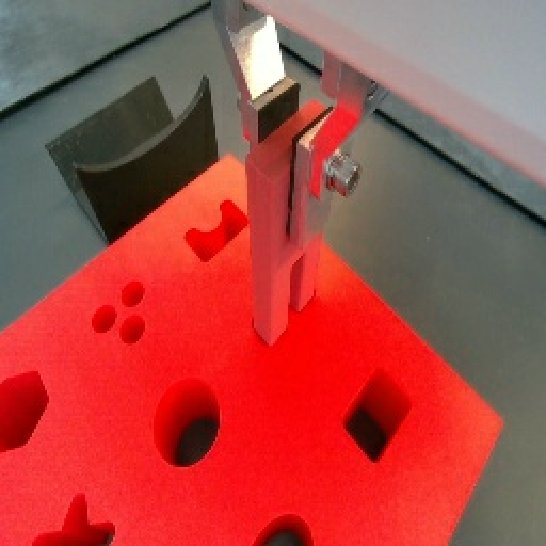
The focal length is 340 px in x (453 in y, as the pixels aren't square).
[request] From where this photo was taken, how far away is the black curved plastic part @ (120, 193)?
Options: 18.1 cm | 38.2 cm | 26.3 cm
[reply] 26.3 cm
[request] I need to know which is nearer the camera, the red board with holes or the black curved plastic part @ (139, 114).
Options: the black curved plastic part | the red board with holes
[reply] the red board with holes
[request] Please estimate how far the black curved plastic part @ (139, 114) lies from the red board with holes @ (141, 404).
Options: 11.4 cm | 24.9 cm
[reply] 24.9 cm
